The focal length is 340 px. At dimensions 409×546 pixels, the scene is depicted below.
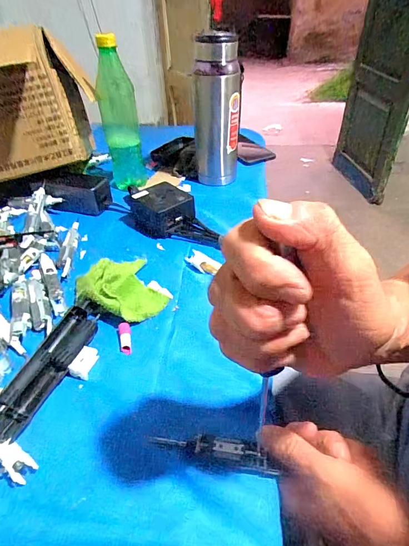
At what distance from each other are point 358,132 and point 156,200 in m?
1.506

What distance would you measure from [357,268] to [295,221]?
0.119 ft

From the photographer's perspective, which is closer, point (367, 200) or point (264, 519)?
point (264, 519)

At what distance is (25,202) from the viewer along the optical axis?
22.68 inches

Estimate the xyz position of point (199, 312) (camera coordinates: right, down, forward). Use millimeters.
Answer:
(-6, 46, 400)

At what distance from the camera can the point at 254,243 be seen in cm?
15.2

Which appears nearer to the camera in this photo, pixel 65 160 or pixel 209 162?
pixel 65 160

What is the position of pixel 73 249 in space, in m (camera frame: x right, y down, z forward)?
(-0.187, -0.033, 0.482)

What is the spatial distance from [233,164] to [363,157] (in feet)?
4.420

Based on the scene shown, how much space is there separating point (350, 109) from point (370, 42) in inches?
11.99

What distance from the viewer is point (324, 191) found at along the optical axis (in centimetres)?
175.8

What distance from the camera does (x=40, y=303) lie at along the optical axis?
1.299 feet

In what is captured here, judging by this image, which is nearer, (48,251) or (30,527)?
(30,527)

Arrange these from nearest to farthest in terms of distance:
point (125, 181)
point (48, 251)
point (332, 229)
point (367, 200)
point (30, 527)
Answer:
1. point (332, 229)
2. point (30, 527)
3. point (48, 251)
4. point (125, 181)
5. point (367, 200)

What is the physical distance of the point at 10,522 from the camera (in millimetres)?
246

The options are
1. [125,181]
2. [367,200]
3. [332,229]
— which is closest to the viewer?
[332,229]

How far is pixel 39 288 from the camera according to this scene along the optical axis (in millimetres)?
419

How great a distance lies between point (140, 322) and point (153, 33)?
164.4 cm

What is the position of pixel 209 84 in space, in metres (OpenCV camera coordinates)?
(0.008, -0.297, 0.536)

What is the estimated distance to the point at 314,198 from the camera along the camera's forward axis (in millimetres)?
1716

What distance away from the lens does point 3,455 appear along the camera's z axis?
269 millimetres

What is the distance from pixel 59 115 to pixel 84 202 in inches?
5.27

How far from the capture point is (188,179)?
655 mm
